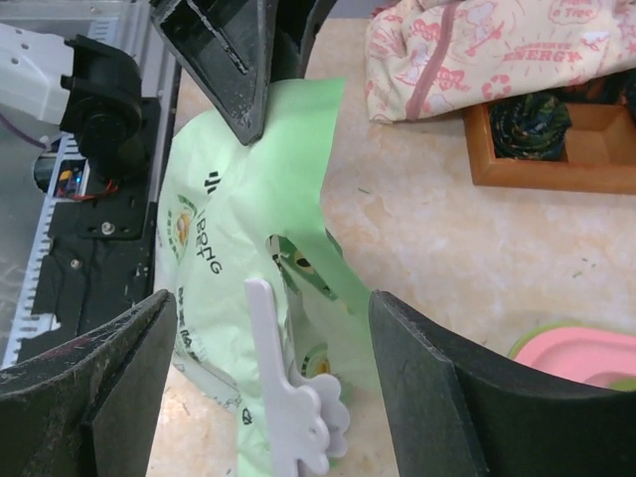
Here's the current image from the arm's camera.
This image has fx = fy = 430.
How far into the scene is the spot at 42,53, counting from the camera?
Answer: Looks like 34.4 centimetres.
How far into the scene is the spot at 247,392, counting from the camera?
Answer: Looks like 23.5 centimetres.
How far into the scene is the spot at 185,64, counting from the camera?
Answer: Looks like 22.1 centimetres.
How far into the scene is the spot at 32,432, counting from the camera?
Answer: Looks like 5.9 centimetres.
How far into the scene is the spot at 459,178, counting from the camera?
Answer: Looks like 52.5 centimetres.
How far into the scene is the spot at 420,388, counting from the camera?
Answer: Looks like 10.0 centimetres.
